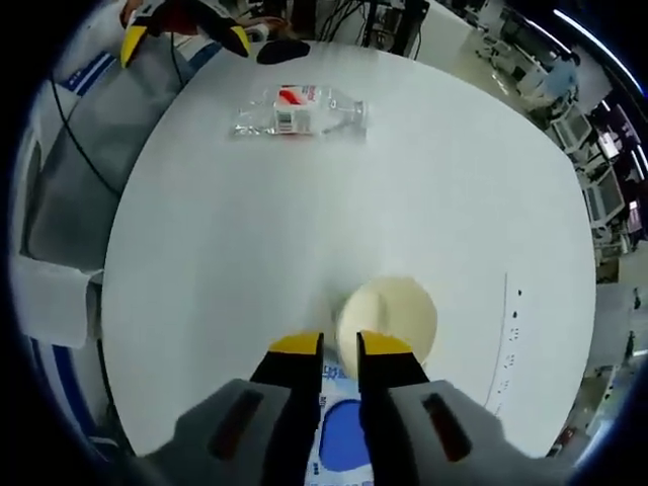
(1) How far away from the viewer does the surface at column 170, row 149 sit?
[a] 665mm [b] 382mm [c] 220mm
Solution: [c]
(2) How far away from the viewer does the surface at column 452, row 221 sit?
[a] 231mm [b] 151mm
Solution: [a]
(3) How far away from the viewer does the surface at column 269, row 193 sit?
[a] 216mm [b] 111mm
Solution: [a]
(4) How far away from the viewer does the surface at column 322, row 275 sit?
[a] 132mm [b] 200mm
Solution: [b]
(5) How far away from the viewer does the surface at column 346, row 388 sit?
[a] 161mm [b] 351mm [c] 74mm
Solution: [a]
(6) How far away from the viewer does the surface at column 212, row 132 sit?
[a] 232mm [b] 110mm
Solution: [a]
